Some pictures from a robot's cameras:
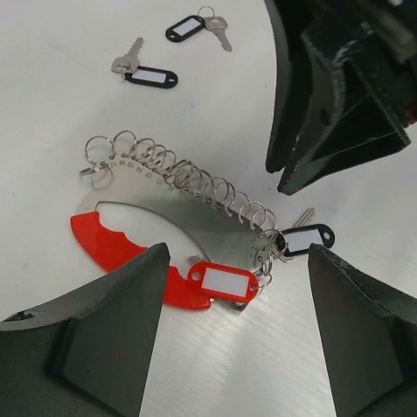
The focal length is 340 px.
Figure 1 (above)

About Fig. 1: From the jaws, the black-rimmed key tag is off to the right as seen in the photo.
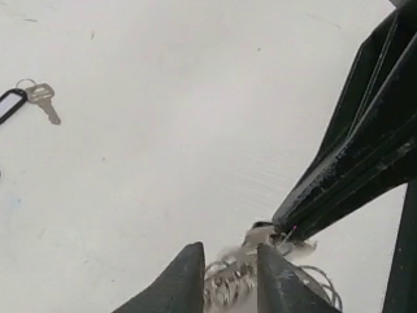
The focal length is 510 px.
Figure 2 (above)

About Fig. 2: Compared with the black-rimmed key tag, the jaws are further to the right in the image.
